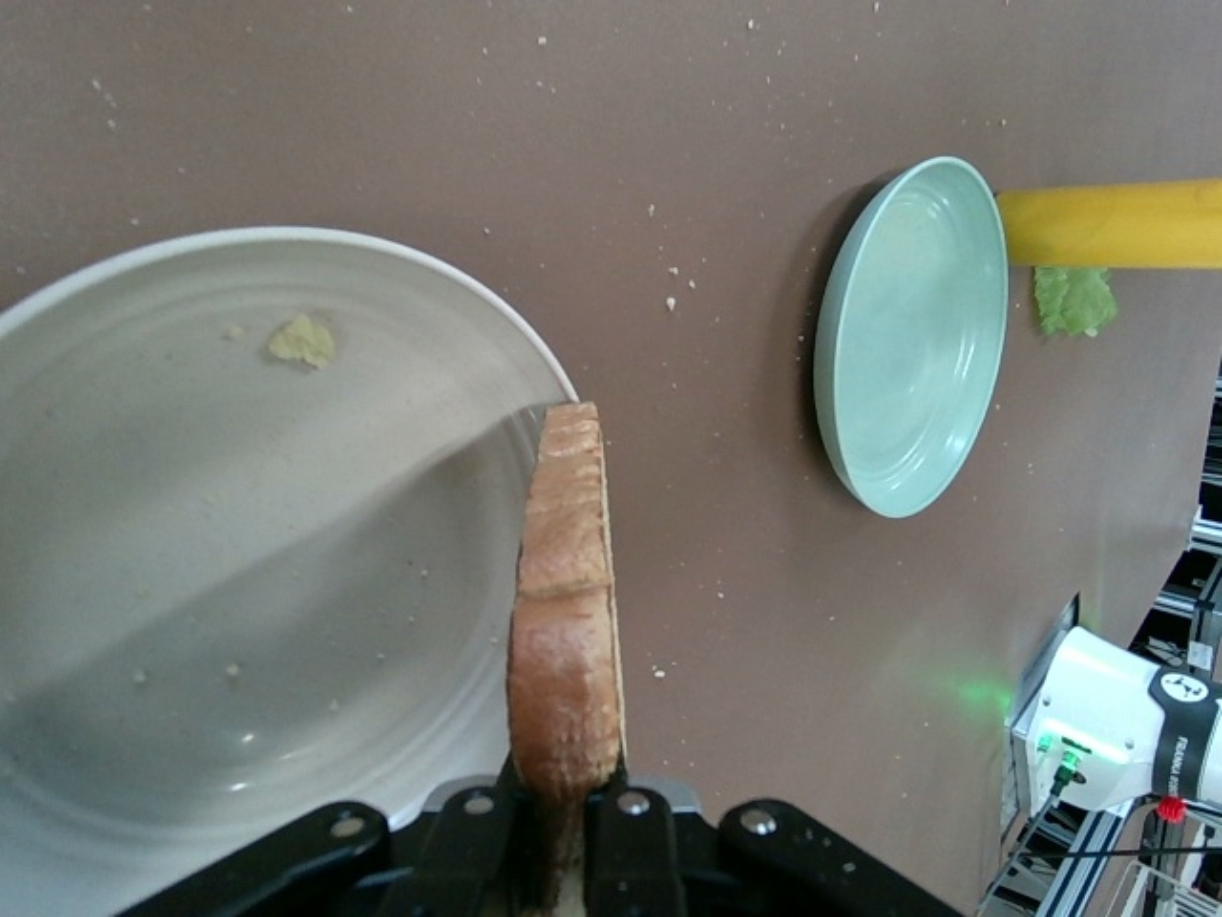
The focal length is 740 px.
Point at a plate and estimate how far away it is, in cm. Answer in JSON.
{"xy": [909, 335], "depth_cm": 43.1}
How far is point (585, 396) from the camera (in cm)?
28.3
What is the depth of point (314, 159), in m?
0.203
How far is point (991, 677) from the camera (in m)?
0.679
